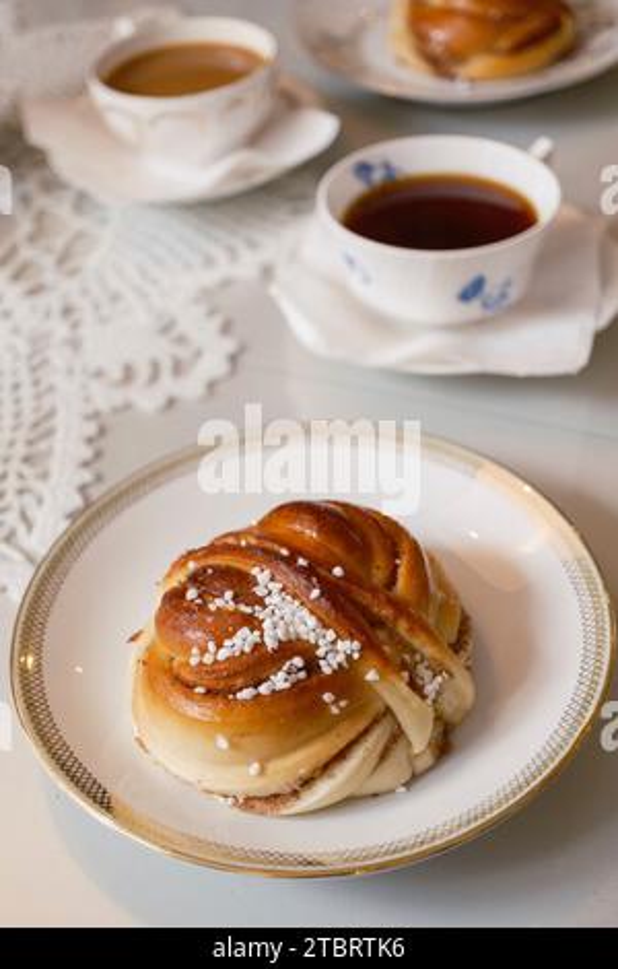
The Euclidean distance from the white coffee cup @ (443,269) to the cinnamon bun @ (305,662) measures 7.5 inches.
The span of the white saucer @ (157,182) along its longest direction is 5.2 inches.
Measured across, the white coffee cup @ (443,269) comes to 3.3 inches.
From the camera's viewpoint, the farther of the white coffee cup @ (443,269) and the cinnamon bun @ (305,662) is the white coffee cup.
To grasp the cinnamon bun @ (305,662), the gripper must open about 4.1 inches.
